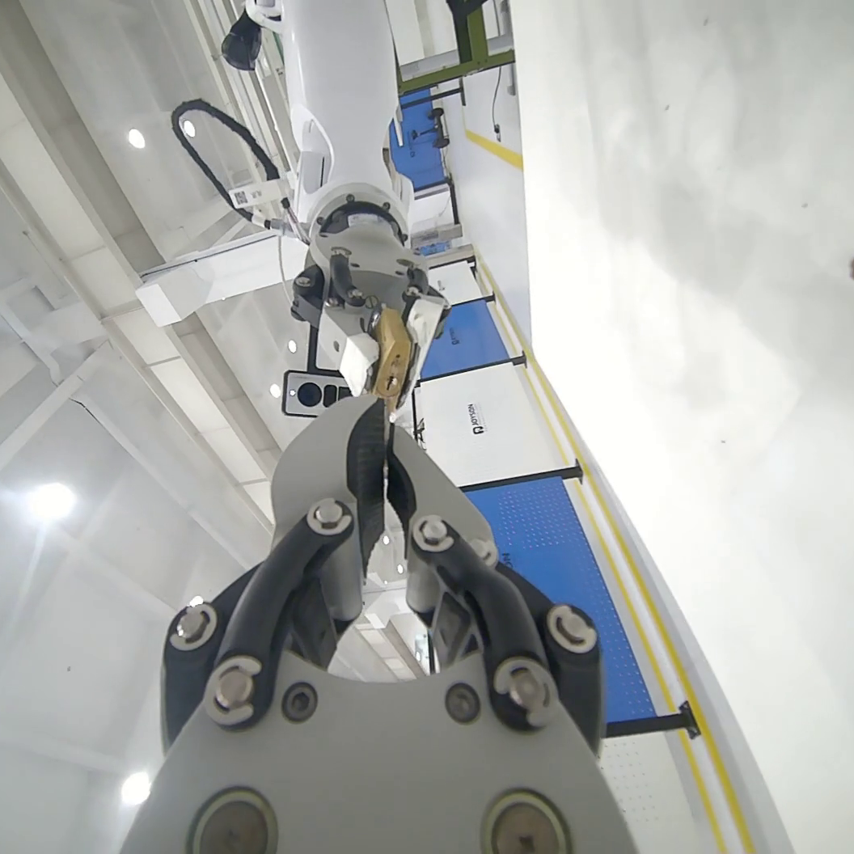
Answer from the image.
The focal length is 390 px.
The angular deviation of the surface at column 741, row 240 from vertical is 90 degrees.
